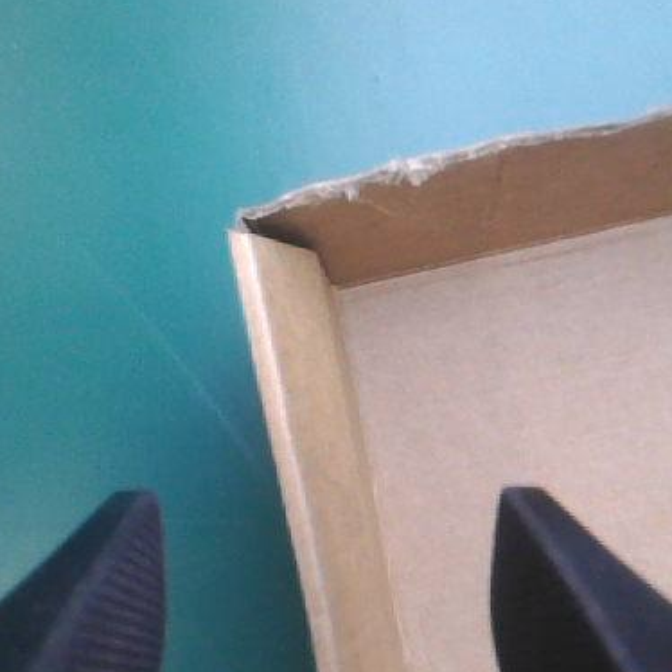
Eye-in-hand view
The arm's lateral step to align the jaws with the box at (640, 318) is ninety-four millimetres to the right.
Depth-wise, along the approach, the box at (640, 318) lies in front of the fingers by one hundred forty-seven millimetres.
